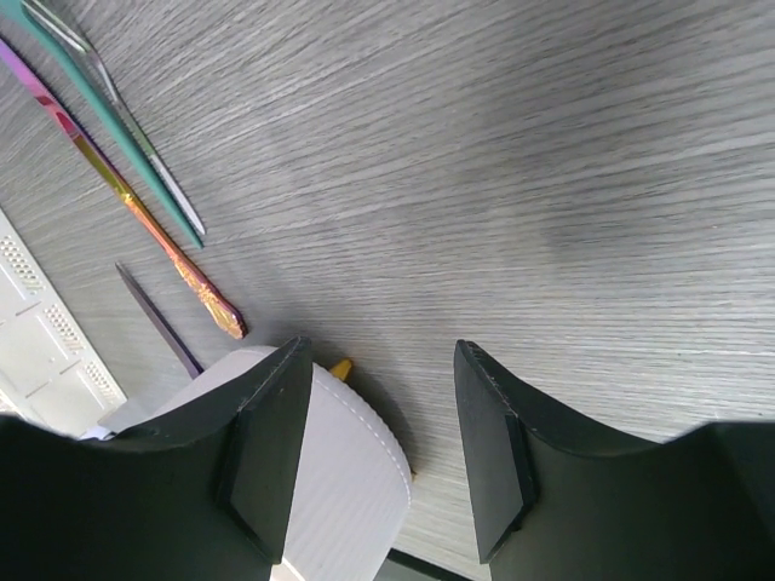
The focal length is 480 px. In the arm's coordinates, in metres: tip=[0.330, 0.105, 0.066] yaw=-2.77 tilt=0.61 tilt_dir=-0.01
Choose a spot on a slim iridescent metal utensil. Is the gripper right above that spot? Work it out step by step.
Slim iridescent metal utensil: at (224, 314)
Where the gripper would land: (455, 268)
Gap right in the picture: about -0.149 m
Gap up in the picture: about -0.090 m
Picture right, in the arm's axes = (cos(yaw), sin(yaw)) = (cos(-2.77), sin(-2.77)) = (-0.932, -0.363)
Picture up, in the arm's axes = (-sin(yaw), cos(yaw)) = (0.363, -0.932)
Move = gap right * picture right + gap up * picture up = -0.149 * (-0.932, -0.363) + (-0.090) * (0.363, -0.932) = (0.106, 0.138) m
New position = tip + move = (0.330, 0.105) + (0.106, 0.138) = (0.436, 0.243) m
Distance to move = sqrt(0.106^2 + 0.138^2) = 0.174 m
Lined up (within 0.02 m)? 0.174 >= 0.02, so no
